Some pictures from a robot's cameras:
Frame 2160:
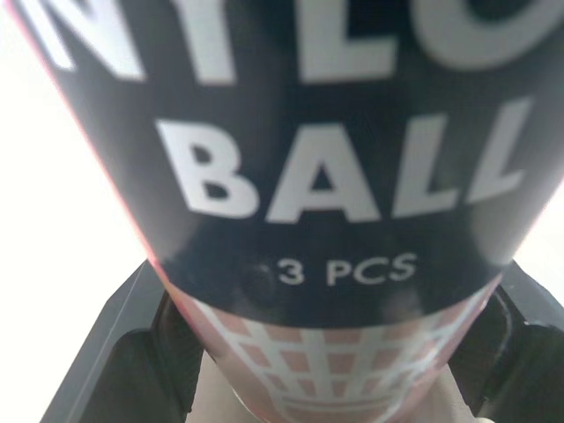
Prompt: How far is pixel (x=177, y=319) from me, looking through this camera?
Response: 6.3 centimetres.

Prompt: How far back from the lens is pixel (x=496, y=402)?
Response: 6.2 centimetres.

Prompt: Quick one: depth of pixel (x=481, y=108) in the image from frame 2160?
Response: 3.5 centimetres.

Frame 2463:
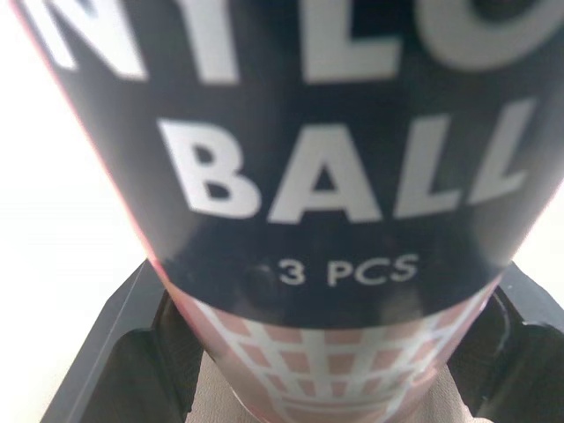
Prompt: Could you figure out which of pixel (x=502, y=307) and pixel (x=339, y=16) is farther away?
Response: Pixel (x=502, y=307).

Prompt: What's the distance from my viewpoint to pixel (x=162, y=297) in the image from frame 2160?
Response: 6.1 centimetres.

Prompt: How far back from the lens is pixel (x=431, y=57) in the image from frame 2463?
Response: 3.2 centimetres.

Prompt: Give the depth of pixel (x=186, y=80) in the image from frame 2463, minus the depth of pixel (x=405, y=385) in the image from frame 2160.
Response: -2.6 centimetres.

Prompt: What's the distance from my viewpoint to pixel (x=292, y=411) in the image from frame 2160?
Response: 6.4 centimetres.

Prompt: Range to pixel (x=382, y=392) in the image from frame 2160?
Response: 6.0 centimetres.

